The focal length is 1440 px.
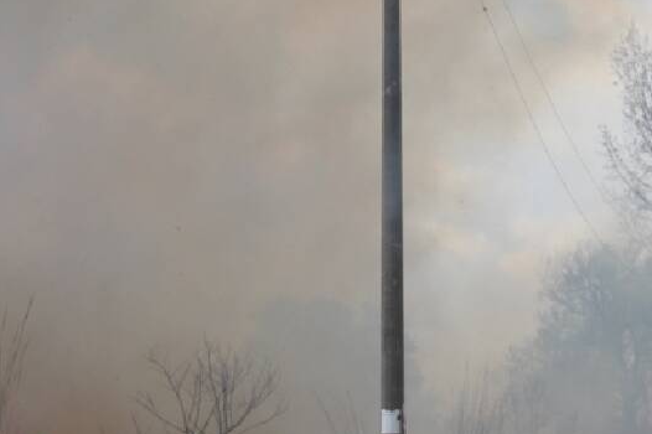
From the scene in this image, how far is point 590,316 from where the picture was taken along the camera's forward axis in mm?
49804

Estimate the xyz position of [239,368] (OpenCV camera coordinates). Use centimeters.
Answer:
(-148, 260, 2459)

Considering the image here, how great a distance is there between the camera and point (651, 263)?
161 feet

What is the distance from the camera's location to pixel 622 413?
47970mm

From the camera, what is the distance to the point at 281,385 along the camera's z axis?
27.6 meters

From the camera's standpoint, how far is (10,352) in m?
20.4

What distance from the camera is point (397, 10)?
1582 cm

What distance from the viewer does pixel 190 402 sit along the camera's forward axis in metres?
24.0

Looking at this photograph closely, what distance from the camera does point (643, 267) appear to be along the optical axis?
4945 centimetres

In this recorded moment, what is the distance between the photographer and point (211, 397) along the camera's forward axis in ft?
78.1
